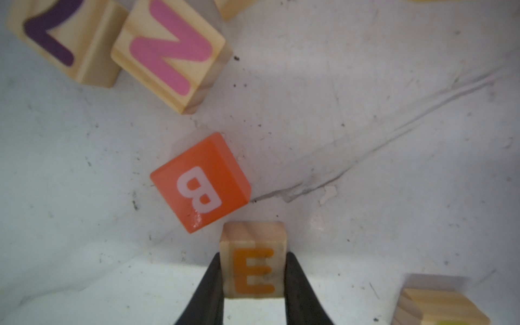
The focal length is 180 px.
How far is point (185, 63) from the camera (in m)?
0.062
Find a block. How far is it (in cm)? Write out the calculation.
Location: (170, 49)
Opposite edges: (143, 84), (199, 15)
Apparent size = √((199 − 143)² + (84 − 15)²) = 89 px
Real size ≈ 2.9 cm
Depth = focal length × real size ÷ apparent size = 180 × 2.9 ÷ 89 = 5.9 cm
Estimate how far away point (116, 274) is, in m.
0.105
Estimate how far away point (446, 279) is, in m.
0.096
